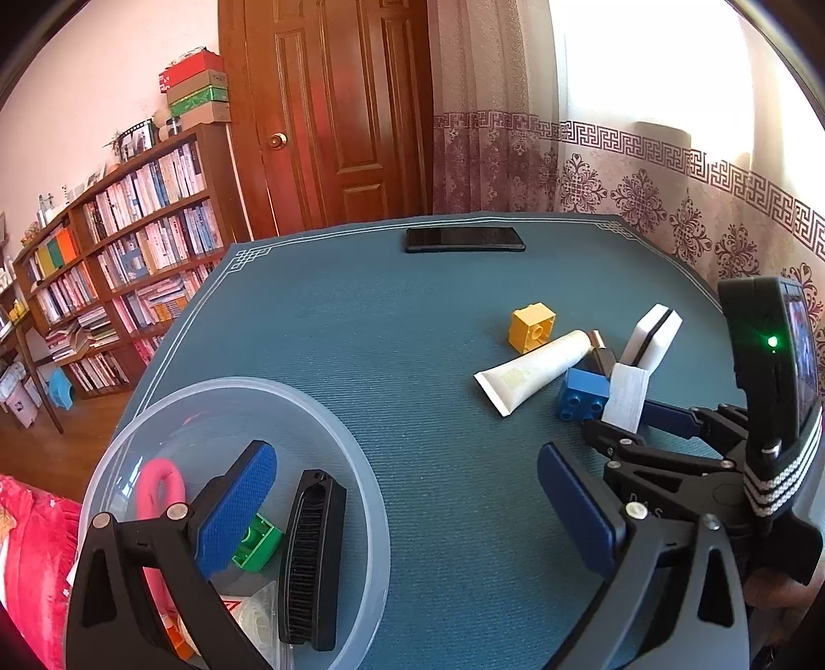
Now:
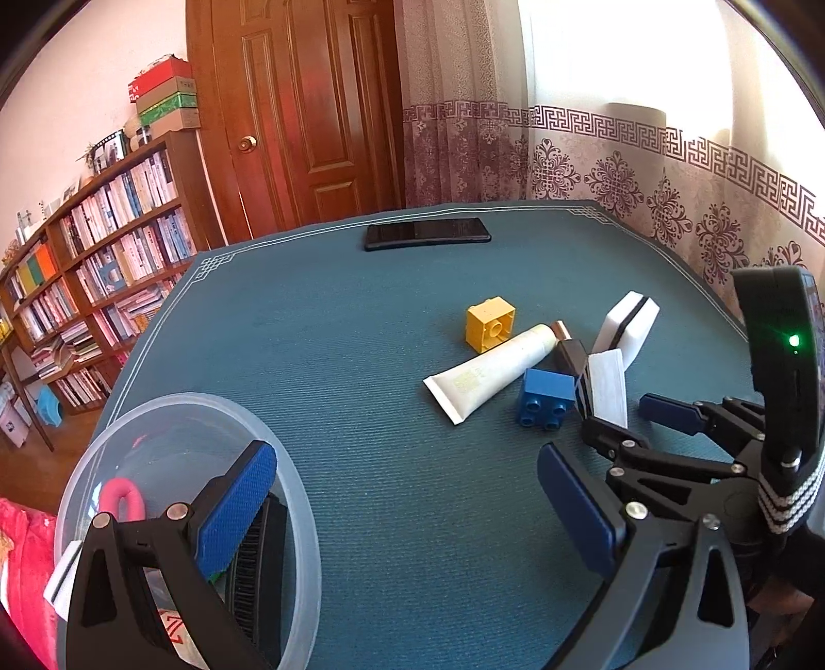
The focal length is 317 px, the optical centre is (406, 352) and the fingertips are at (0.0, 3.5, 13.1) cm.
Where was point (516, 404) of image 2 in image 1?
[556, 401]
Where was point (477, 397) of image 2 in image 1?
[523, 392]
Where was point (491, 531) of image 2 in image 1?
[538, 512]
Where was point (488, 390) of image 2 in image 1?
[532, 387]
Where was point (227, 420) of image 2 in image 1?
[286, 404]
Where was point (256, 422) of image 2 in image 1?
[317, 406]
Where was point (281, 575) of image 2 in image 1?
[340, 556]
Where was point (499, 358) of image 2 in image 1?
[542, 359]
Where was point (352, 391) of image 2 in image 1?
[402, 383]
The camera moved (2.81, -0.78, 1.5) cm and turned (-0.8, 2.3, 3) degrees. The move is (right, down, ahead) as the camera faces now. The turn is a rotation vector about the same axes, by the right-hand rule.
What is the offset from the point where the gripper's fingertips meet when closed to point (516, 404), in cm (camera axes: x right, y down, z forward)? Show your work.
Match in image 1: (556, 401)
Lens distortion: too large to triangulate
Estimated depth ≈ 20.0 cm
Right of the camera ≈ 7.3 cm
Down from the camera ≈ 3.5 cm
From the fingertips = (right, down, depth) − fingertips = (7.3, 3.5, 20.0) − (0.0, 3.5, 13.1) = (7.3, 0.0, 6.9) cm
Between the fingers? no
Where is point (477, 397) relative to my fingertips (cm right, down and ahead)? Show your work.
Match in image 1: (523, 392)
Lens distortion: too large to triangulate
Estimated depth ≈ 19.6 cm
Right of the camera ≈ 4.5 cm
Down from the camera ≈ 2.9 cm
From the fingertips = (right, down, depth) − fingertips = (4.5, 2.9, 19.6) − (0.0, 3.5, 13.1) = (4.5, -0.6, 6.5) cm
Between the fingers? no
